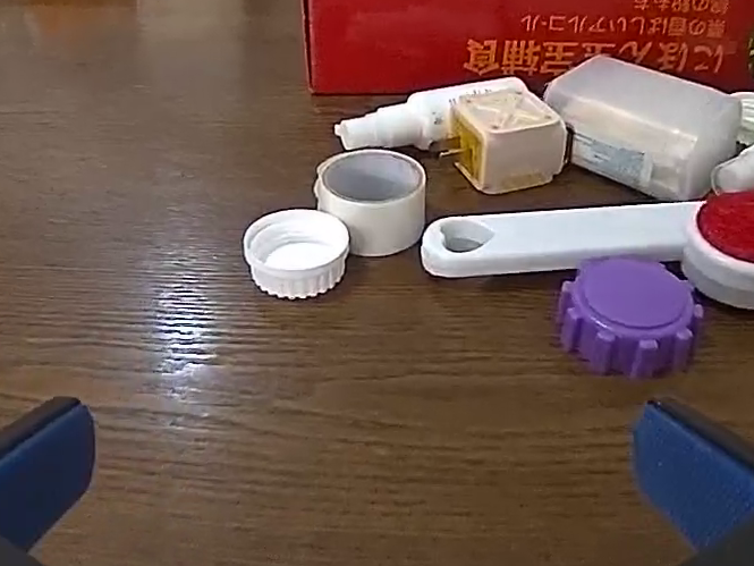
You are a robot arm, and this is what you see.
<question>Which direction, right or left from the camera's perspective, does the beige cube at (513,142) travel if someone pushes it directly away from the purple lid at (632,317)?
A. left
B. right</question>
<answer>A. left</answer>
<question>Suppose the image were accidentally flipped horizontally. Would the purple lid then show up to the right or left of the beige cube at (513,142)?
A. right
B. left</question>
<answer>B. left</answer>
